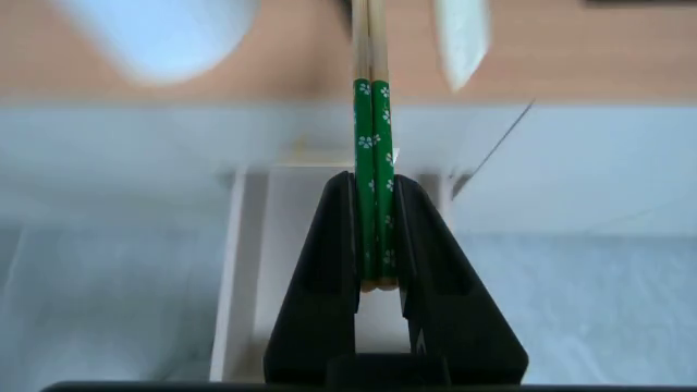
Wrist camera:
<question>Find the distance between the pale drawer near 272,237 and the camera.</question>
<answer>26.7 inches</answer>
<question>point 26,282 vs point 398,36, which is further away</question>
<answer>point 26,282</answer>
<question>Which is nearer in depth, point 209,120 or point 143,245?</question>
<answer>point 209,120</answer>
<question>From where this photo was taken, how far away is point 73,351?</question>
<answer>40.0 inches</answer>
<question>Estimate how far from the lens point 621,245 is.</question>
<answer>38.7 inches</answer>
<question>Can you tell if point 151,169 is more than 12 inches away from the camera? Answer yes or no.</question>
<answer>yes</answer>
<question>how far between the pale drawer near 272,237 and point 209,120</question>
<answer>12.8 inches</answer>
